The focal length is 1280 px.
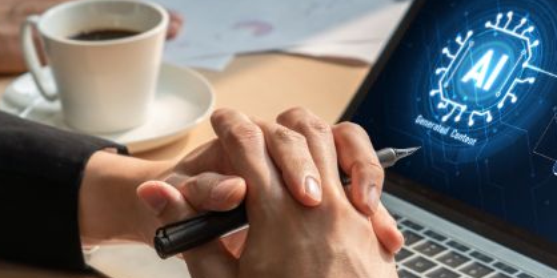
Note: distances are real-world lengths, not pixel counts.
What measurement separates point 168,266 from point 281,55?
39 cm

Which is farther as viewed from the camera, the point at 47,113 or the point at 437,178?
the point at 47,113

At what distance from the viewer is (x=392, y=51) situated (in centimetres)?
106

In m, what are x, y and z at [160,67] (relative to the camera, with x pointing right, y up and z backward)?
(-0.11, 0.07, -1.21)

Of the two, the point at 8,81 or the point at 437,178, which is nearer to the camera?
the point at 437,178

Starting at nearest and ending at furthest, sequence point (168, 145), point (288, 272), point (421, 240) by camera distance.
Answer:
1. point (288, 272)
2. point (421, 240)
3. point (168, 145)

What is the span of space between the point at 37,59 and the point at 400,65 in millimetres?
356

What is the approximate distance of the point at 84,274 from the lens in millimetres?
943

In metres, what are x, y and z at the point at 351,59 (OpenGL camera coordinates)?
(0.07, 0.08, -1.25)

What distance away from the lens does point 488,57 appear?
39.8 inches

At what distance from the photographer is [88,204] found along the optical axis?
37.2 inches

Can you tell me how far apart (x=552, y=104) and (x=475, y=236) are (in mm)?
116

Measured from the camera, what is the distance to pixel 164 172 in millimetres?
929

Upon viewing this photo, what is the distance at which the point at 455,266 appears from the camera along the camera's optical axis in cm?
91

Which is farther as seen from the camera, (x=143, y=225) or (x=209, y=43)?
(x=209, y=43)

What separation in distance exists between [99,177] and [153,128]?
0.19m

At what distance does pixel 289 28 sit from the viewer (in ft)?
4.31

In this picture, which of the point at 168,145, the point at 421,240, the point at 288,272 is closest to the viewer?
the point at 288,272

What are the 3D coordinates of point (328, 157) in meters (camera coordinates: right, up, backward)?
(0.03, -0.01, -0.86)

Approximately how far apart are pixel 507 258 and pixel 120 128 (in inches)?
15.0

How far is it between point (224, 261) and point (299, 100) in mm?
377

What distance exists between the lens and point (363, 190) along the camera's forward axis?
84cm

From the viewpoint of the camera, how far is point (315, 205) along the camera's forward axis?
82 cm
